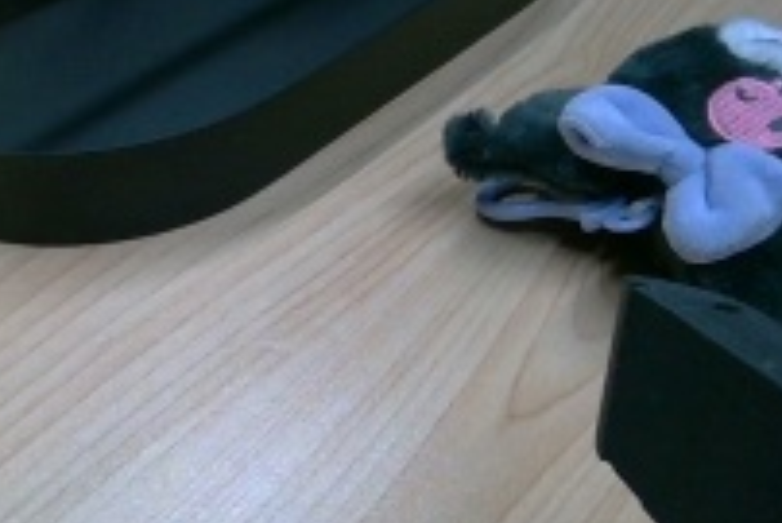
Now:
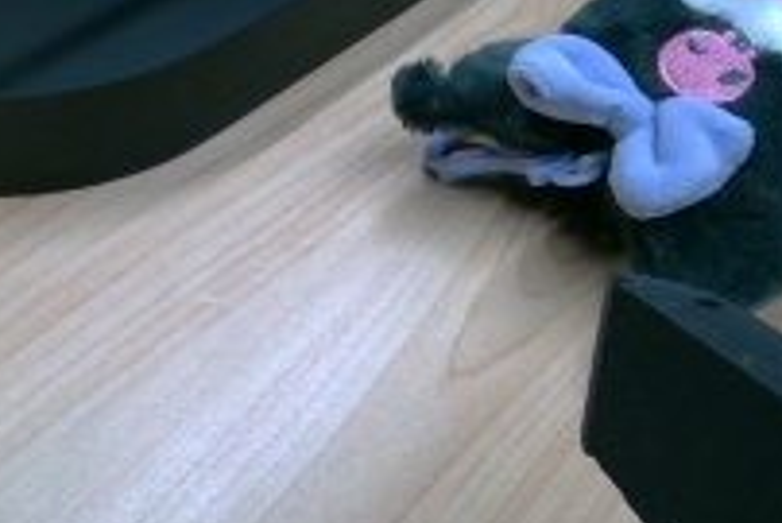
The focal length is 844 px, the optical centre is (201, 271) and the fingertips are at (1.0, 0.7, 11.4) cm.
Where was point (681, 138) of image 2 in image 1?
[733, 184]
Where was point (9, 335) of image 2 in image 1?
[79, 380]
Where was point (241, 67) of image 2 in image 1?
[296, 119]
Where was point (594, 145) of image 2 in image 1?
[645, 191]
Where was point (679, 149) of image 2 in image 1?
[732, 194]
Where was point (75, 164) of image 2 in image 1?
[135, 214]
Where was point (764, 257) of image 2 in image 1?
out of view
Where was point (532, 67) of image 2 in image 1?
[582, 118]
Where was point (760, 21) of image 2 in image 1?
out of view
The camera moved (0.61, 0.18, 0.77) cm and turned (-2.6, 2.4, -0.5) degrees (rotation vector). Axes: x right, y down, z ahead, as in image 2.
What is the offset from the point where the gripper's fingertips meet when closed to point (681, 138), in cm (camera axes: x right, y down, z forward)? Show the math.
Match in image 1: (733, 184)
Lens distortion: small
With the camera's turn undone = (733, 184) rotated by (2.6, -2.4, 0.5) degrees = (688, 152)
Shift in y = 152 - 138 = 14 px
Pixels from centre = 152 - 271 = -119 px
Depth = (focal length × move down - pixels from centre × move ahead) / shift = (844 × 0.18 - (-119) × 0.77) / 14 = (151.92 - (-91.63)) / 14 = 243.55 / 14 = 17.4 cm
Right of the camera = (x - centre x) × depth / focal length = (681 - 201) × 17.4 / 844 = 9.9 cm
Down from the camera = (y - centre y) × depth / focal length = (138 - 271) × 17.4 / 844 = -2.7 cm
Offset = (right, down, depth) - fingertips = (9.9, -2.7, 17.4) - (1.0, 0.7, 11.4) = (8.9, -3.4, 6.0) cm
Between the fingers? no
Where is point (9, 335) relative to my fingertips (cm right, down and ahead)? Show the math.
Match in image 1: (79, 380)
Lens distortion: small
With the camera's turn undone = (79, 380) rotated by (2.6, -2.4, 0.5) degrees = (43, 341)
Shift in x = 43 - 9 = 34 px
Pixels from centre = 43 - 201 = -158 px
Depth = (focal length × move right - pixels from centre × move ahead) / shift = (844 × 0.61 - (-158) × 0.77) / 34 = (514.84 - (-121.66)) / 34 = 636.5 / 34 = 18.7 cm
Right of the camera = (x - centre x) × depth / focal length = (9 - 201) × 18.7 / 844 = -4.3 cm
Down from the camera = (y - centre y) × depth / focal length = (335 - 271) × 18.7 / 844 = 1.4 cm
Offset = (right, down, depth) - fingertips = (-4.3, 1.4, 18.7) - (1.0, 0.7, 11.4) = (-5.3, 0.7, 7.3) cm
Between the fingers? no
